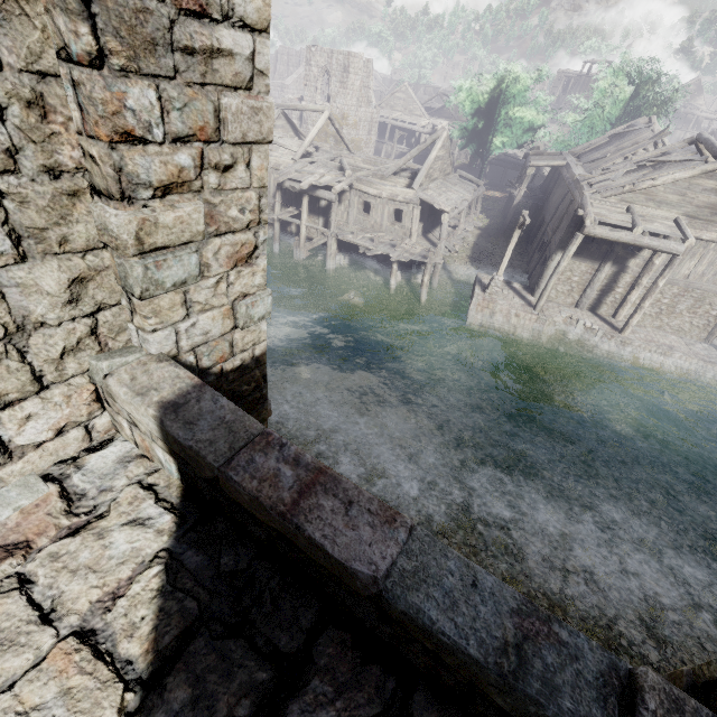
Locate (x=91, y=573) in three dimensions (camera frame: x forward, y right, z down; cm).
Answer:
(239, -178, 143)

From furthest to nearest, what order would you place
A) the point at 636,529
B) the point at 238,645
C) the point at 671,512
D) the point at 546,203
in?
the point at 546,203
the point at 671,512
the point at 636,529
the point at 238,645

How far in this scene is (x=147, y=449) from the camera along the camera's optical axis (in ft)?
10.00

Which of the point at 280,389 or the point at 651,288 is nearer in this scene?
the point at 280,389

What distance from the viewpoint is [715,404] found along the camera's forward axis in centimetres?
1756

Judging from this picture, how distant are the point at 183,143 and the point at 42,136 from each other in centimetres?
73

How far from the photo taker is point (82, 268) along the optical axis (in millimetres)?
2469

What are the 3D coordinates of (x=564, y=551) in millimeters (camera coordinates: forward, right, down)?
(10148, 5819, 5471)

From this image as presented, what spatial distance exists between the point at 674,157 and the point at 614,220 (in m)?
4.69

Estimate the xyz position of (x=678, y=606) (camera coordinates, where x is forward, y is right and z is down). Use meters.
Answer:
(9.20, 8.20, 6.36)

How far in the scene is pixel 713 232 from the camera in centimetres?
1797

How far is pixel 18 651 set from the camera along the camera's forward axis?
2.05 metres

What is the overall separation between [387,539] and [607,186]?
2308cm

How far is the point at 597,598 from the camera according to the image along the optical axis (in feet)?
29.6

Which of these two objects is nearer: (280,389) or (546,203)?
(280,389)

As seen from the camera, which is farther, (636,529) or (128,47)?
(636,529)

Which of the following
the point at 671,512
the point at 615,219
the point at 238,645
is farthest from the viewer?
the point at 615,219

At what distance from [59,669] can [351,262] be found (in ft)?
84.6

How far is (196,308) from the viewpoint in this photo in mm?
3102

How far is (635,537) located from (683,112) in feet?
234

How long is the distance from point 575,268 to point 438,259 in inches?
307

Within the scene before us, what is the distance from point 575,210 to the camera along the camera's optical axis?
19.2m

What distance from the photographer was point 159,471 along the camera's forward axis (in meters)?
3.04
